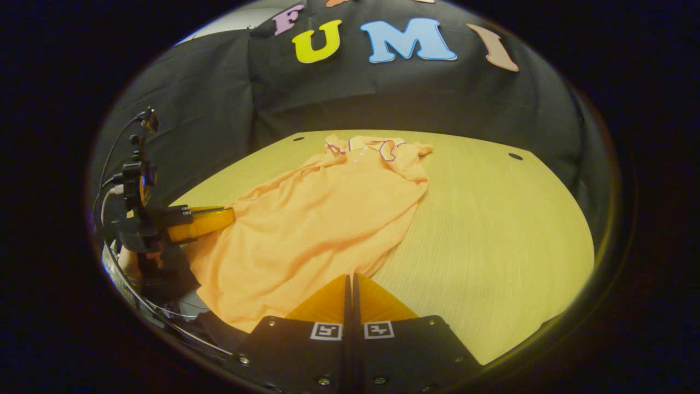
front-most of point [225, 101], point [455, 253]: point [455, 253]
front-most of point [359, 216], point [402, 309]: point [402, 309]
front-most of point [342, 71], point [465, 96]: point [465, 96]
